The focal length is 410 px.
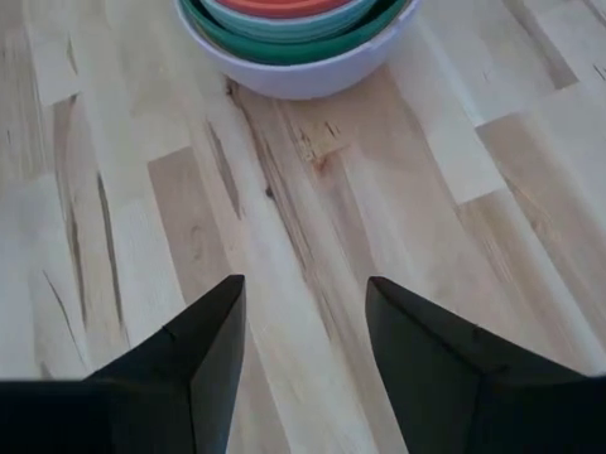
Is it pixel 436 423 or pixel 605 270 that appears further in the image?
pixel 605 270

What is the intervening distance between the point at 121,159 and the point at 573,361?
38.1 cm

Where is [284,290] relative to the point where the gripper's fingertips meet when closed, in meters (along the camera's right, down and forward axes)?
(-0.016, 0.030, 0.203)

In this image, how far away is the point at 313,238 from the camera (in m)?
0.321

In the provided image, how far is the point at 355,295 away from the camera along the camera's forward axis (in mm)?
306

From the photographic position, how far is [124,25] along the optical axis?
15.71 inches

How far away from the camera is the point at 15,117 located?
38.4 cm

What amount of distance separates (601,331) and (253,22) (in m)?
0.299

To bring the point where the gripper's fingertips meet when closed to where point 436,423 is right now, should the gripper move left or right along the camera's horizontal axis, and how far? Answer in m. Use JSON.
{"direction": "right", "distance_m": 0.022}

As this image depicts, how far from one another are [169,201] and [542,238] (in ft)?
0.945

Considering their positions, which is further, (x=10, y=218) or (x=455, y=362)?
(x=10, y=218)

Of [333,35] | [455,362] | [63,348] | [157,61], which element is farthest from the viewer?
[157,61]

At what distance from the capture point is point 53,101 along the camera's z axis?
384 mm

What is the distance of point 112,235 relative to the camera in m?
0.339

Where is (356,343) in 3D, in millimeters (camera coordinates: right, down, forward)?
(38, 84, 297)

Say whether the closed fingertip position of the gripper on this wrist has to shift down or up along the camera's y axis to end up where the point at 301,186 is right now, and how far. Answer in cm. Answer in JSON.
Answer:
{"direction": "up", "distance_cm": 5.2}

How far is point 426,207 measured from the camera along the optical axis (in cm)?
31.8

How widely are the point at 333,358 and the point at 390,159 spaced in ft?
0.524

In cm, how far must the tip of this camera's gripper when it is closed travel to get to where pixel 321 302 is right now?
20.1

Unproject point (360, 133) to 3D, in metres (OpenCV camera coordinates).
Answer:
(0.047, -0.077, 0.341)

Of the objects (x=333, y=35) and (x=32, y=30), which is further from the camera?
(x=32, y=30)

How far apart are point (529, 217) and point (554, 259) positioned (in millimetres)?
33

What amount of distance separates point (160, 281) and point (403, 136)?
0.228 meters

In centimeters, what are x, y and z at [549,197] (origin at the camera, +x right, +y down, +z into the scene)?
(17.9, -2.2, 31.1)

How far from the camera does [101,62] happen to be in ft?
1.281

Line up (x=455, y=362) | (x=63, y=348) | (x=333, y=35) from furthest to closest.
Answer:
(x=63, y=348) → (x=333, y=35) → (x=455, y=362)

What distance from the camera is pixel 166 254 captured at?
0.330 metres
